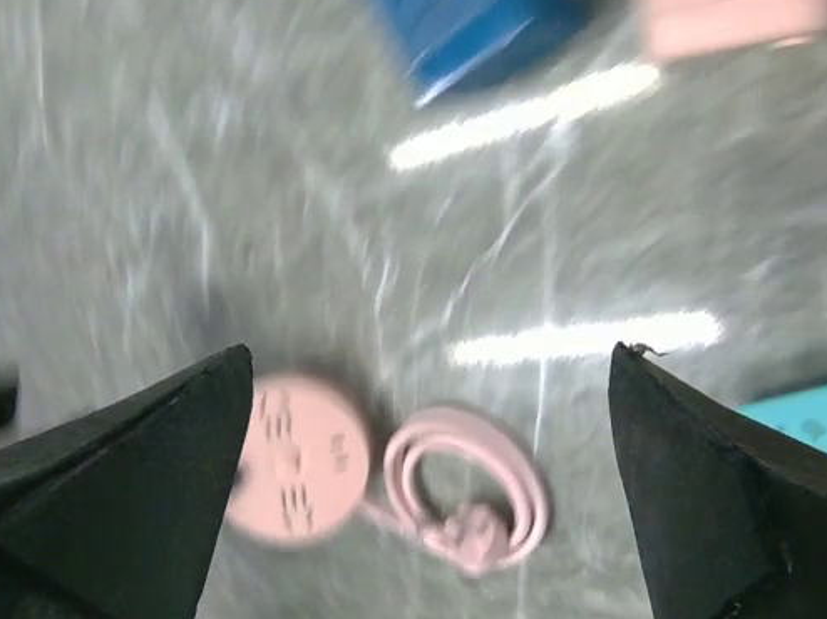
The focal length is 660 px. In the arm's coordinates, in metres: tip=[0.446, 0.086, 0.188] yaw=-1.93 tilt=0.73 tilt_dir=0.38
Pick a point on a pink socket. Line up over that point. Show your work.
Pink socket: at (295, 460)
Spot straight below the gripper: (648, 203)
Error right in the picture ≈ -0.203 m
Error up in the picture ≈ -0.194 m
Picture right, in the arm's axes = (cos(yaw), sin(yaw)) = (cos(-1.93), sin(-1.93)) = (-0.352, -0.936)
Picture up, in the arm's axes = (-sin(yaw), cos(yaw)) = (0.936, -0.352)
Move = error right · picture right + error up · picture up = -0.203 · (-0.352, -0.936) + (-0.194) · (0.936, -0.352) = (-0.110, 0.258) m
Target = tip + move = (0.446, 0.086) + (-0.110, 0.258) = (0.336, 0.344) m
Distance to move = √((-0.110)² + 0.258²) = 0.280 m
Lined up before moving (within 0.02 m)? 0.280 ≥ 0.02, so no
